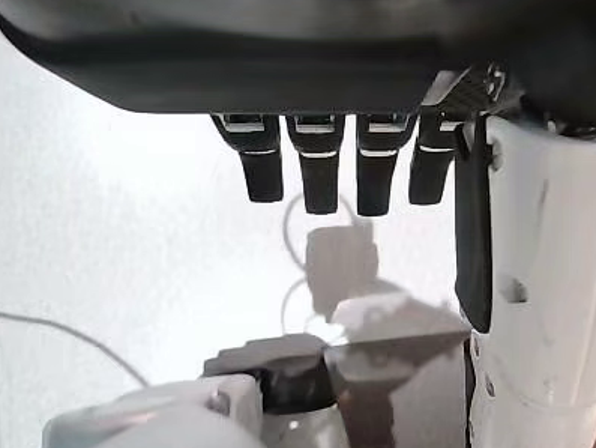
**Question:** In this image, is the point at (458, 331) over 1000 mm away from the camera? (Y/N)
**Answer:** N.

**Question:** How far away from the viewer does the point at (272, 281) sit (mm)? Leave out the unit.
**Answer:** 615

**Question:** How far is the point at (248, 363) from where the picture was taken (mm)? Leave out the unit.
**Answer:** 591

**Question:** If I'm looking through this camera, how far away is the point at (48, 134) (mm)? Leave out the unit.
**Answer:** 669

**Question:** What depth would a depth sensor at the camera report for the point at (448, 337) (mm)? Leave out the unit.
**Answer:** 589

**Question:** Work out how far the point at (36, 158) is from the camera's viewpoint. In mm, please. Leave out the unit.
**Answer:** 661

